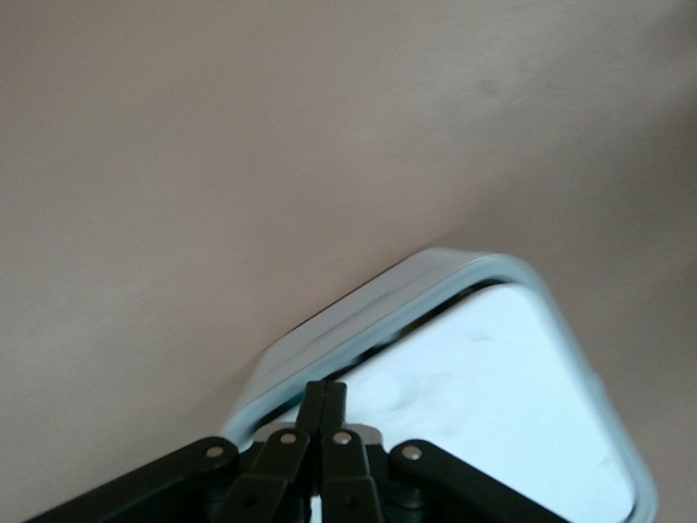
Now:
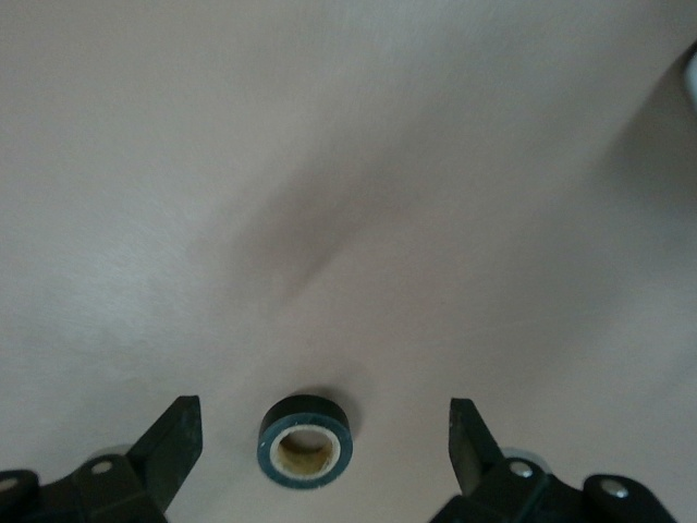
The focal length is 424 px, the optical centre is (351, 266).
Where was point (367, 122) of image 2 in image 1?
[8, 351]
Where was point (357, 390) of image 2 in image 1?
out of view
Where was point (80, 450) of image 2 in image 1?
out of view
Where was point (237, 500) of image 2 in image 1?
out of view
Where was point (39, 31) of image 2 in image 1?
out of view
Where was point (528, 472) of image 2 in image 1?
on the gripper
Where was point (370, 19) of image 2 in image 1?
[18, 282]
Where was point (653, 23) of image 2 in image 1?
[244, 319]
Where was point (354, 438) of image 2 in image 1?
out of view
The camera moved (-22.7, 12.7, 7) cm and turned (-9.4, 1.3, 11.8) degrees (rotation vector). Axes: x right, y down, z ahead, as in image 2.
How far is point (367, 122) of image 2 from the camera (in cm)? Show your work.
Same point in image 1: (8, 351)
Lens distortion: small
With the camera's turn undone = (8, 351) rotated by (9.4, -1.3, -11.8) degrees = (21, 350)
Shift in x = 21 - 367 = -346 px
Pixels from centre = 21 - 351 = -330 px
Depth = (focal length × move right - pixels from centre × move ahead) / shift = (424 × (-22.7) - (-330) × 7) / (-346) = (-9624.8 - (-2310)) / (-346) = -7314.8 / (-346) = 21.1 cm
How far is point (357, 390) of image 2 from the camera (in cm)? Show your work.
Same point in image 1: out of view, so can't triangulate
Depth by eye ≈ 24.6 cm
